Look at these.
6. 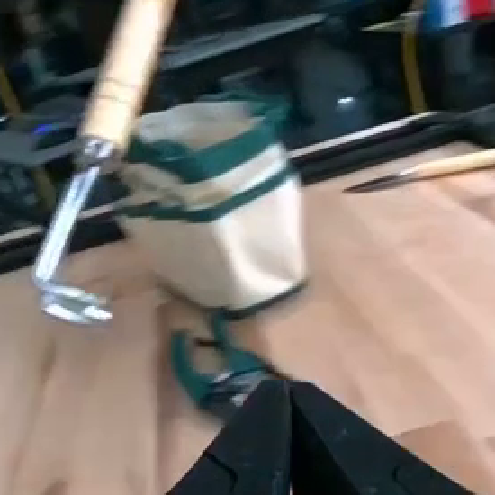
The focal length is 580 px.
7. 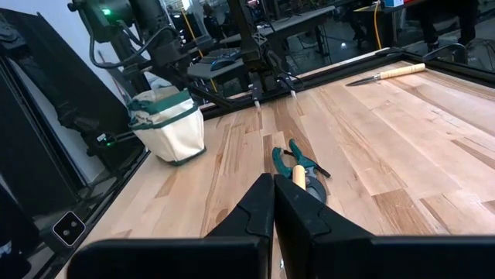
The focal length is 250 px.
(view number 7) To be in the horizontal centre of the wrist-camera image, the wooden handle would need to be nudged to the left.
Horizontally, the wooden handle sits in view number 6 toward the left.
